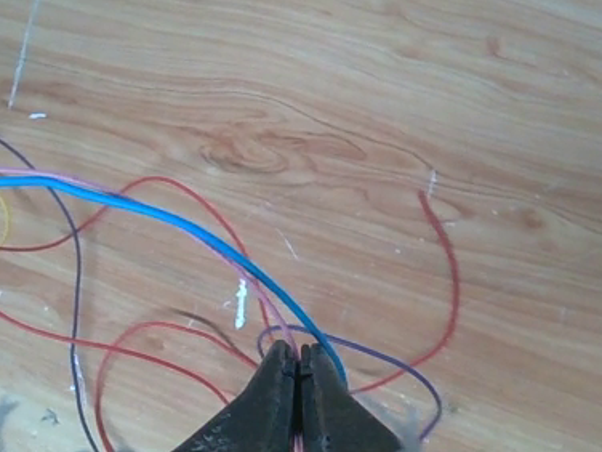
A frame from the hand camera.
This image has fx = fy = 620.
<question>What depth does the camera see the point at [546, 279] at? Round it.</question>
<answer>10 inches.</answer>
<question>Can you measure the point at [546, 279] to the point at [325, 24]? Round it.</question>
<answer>6 inches.</answer>
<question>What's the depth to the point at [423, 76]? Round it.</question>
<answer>12 inches.</answer>
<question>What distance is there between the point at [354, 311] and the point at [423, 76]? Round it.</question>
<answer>5 inches.</answer>
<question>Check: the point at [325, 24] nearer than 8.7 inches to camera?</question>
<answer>Nope.</answer>
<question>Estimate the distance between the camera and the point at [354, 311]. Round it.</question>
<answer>11 inches.</answer>
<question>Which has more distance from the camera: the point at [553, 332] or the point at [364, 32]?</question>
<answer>The point at [364, 32].</answer>
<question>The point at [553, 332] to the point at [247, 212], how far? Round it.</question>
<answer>6 inches.</answer>
